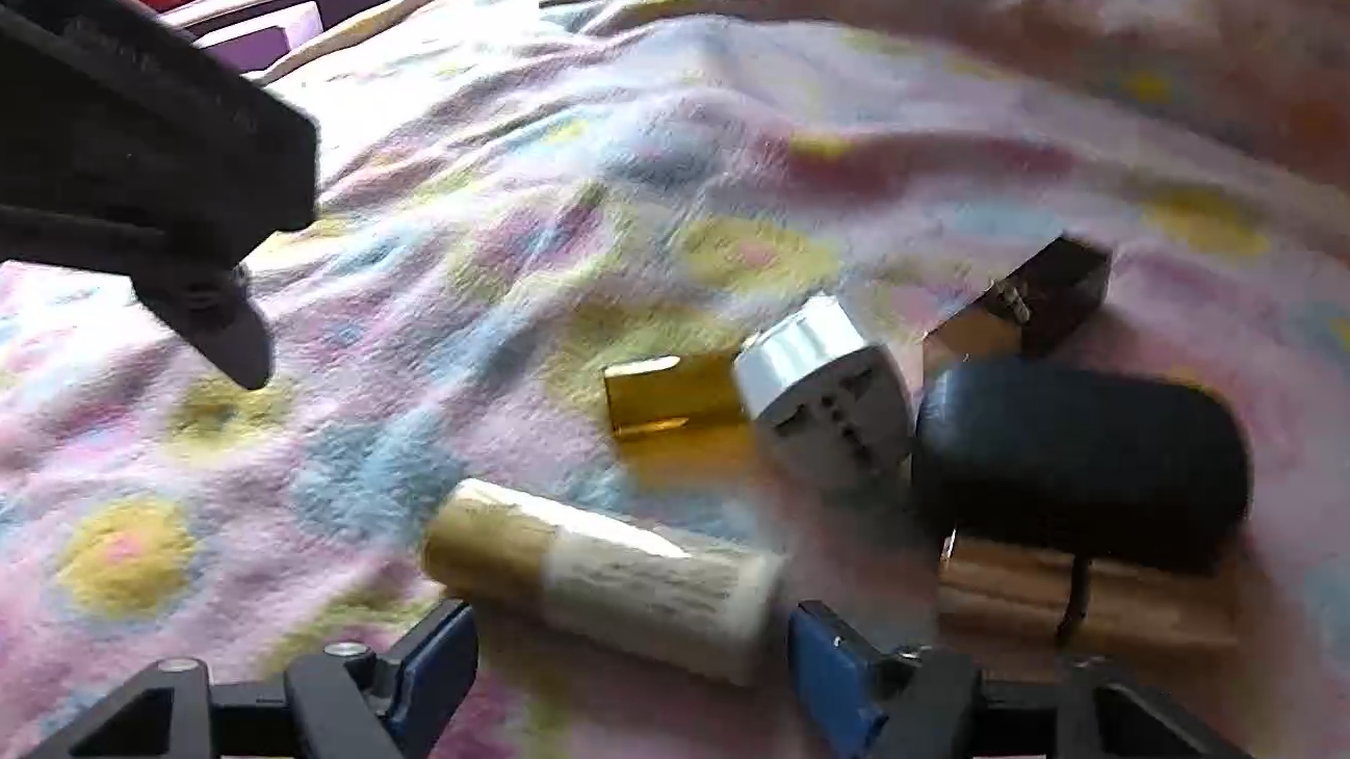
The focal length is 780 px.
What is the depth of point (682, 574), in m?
0.156
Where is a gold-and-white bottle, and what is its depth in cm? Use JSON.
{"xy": [611, 586], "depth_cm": 15.9}
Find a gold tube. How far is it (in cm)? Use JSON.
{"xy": [1100, 605], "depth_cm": 13.6}
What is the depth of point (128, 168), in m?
0.087
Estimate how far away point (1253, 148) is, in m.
0.360
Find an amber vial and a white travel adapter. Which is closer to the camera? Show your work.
Amber vial: at (675, 403), depth ≈ 21.1 cm
White travel adapter: at (824, 392), depth ≈ 17.2 cm
Depths: 17.2 < 21.1
Closer to the camera: white travel adapter
